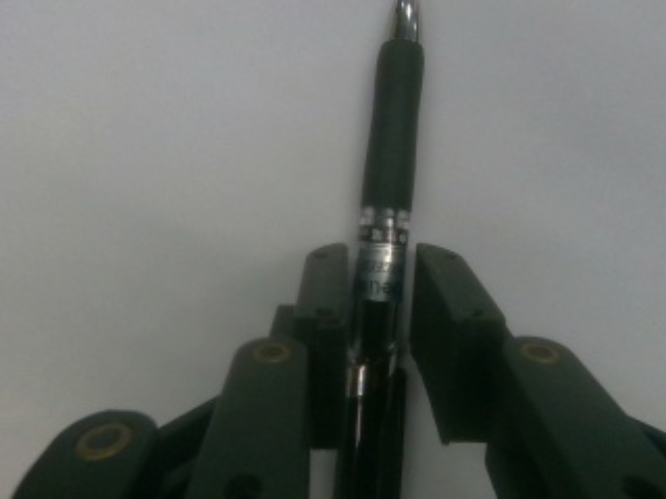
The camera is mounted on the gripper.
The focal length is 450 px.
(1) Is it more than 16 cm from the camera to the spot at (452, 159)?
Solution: no
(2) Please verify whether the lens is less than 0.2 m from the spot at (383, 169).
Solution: yes
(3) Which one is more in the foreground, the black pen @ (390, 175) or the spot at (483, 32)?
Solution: black pen @ (390, 175)
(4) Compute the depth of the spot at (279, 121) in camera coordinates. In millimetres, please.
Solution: 115
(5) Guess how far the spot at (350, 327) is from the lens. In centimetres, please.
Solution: 8.8
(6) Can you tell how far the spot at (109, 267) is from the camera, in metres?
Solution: 0.114
